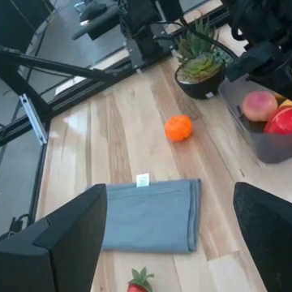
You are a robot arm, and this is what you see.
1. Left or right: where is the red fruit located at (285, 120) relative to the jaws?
Right
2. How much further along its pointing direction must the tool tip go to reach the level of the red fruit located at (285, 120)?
26.0 centimeters
